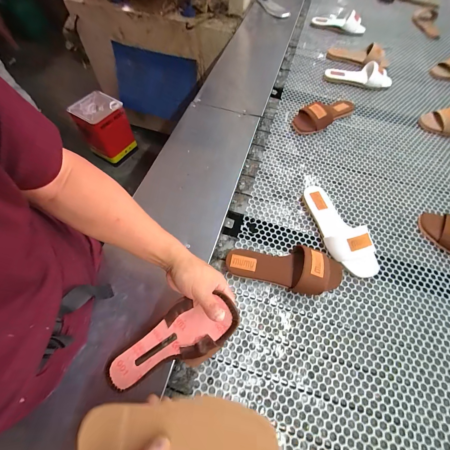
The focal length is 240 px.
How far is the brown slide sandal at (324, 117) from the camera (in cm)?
79.0
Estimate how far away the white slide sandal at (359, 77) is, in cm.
91.5
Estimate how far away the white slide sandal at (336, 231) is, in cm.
57.1
